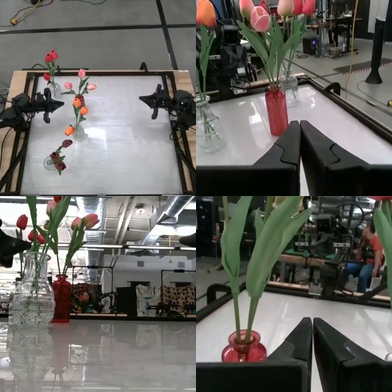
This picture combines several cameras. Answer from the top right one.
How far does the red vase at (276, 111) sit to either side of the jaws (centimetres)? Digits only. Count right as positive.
-2.9

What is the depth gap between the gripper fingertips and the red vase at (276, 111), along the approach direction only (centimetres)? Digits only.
30.8

